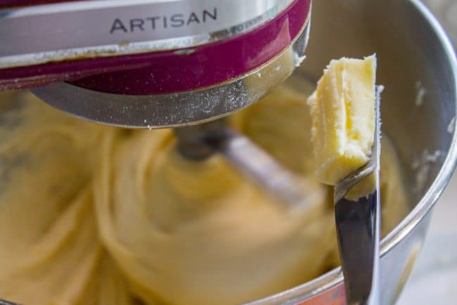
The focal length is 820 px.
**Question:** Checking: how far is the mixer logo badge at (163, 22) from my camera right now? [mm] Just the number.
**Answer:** 330

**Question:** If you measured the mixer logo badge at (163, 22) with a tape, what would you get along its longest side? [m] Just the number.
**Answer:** 0.043

